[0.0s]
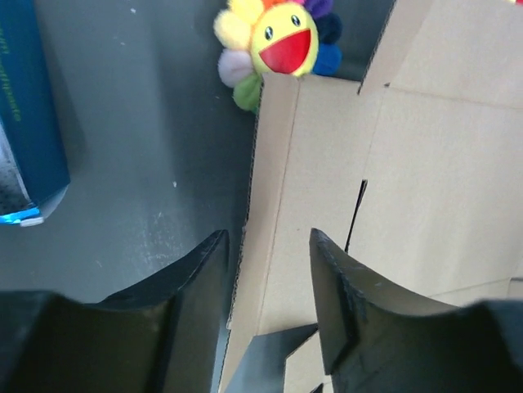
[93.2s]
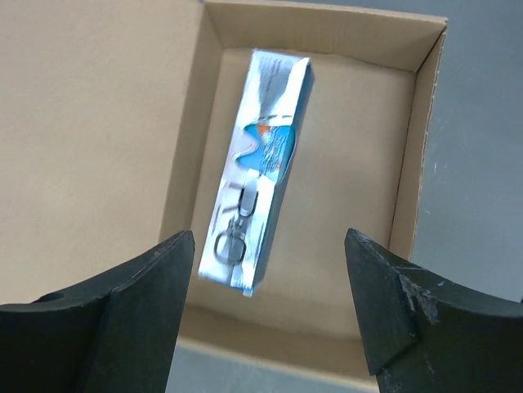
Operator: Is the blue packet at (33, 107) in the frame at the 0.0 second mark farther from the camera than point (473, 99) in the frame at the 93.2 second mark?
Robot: No
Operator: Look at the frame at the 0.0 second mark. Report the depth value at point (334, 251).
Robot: ~11.5 centimetres
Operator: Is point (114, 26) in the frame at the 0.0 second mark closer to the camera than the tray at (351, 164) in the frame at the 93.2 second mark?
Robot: Yes
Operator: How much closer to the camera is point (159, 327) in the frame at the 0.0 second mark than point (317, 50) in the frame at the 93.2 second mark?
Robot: 21.9 centimetres
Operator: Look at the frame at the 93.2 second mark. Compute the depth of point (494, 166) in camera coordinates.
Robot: ~26.6 centimetres
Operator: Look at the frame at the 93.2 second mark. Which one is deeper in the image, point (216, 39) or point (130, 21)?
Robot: Point (216, 39)
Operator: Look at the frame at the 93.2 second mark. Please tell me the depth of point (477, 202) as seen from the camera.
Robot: ~26.7 centimetres
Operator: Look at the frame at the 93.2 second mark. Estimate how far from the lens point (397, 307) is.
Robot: ~8.9 centimetres
